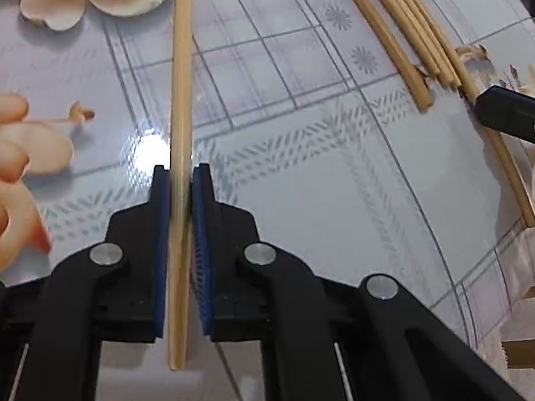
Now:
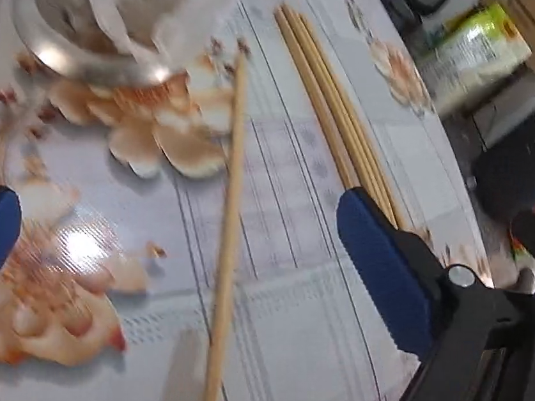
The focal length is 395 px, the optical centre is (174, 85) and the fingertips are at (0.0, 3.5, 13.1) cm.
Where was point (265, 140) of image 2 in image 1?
out of view
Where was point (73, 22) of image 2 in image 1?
out of view
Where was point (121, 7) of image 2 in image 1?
out of view
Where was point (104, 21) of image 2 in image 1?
out of view
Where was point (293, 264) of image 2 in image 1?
[289, 103]
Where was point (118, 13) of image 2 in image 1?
out of view
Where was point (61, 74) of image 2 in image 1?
out of view
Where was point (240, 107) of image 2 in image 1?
out of view
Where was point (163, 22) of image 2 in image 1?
out of view
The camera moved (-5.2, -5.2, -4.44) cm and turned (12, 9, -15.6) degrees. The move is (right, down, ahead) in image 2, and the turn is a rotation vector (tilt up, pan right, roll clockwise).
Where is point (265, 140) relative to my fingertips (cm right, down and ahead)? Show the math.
In image 1: out of view, so can't triangulate
Estimated depth ≈ 24.7 cm
Right of the camera ≈ 5.9 cm
Down from the camera ≈ 3.5 cm
From the fingertips = (right, down, depth) − fingertips = (5.9, 3.5, 24.7) − (0.0, 3.5, 13.1) = (5.9, 0.0, 11.6) cm
Would the fingertips close on that exact spot? no
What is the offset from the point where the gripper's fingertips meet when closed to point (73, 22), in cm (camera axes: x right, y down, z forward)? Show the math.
In image 1: out of view, so can't triangulate
Estimated depth ≈ 20.7 cm
Right of the camera ≈ -5.5 cm
Down from the camera ≈ -3.4 cm
From the fingertips = (right, down, depth) − fingertips = (-5.5, -3.4, 20.7) − (0.0, 3.5, 13.1) = (-5.5, -6.9, 7.6) cm
Would the fingertips close on that exact spot? no
